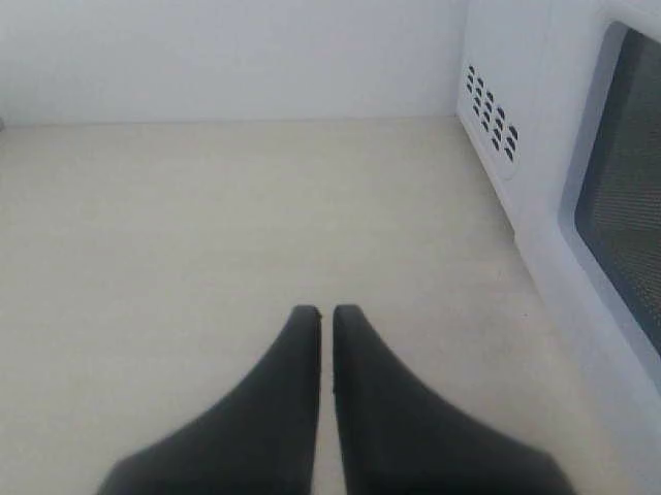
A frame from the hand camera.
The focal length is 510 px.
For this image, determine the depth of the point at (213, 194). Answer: I'd estimate 50.6 cm.
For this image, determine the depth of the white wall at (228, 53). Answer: I'd estimate 58.9 cm.
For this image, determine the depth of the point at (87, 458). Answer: I'd estimate 28.3 cm.
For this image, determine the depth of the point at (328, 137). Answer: I'd estimate 60.6 cm.
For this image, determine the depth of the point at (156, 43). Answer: I'd estimate 58.4 cm.
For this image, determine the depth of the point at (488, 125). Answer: I'd estimate 48.4 cm.
